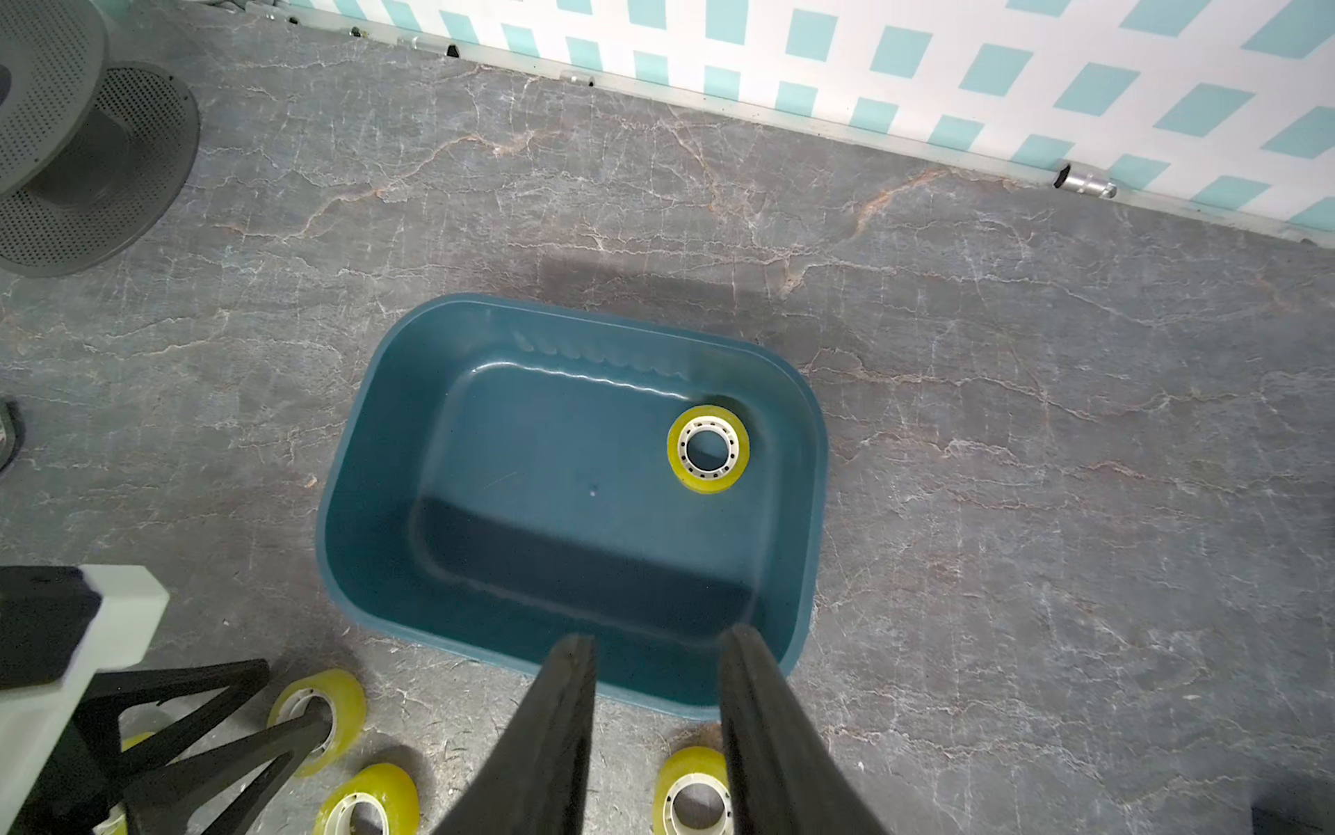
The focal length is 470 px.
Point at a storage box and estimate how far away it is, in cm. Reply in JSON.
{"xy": [360, 433], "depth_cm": 25.5}
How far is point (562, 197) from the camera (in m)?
0.35
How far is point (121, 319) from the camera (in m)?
0.36
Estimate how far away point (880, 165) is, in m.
0.34
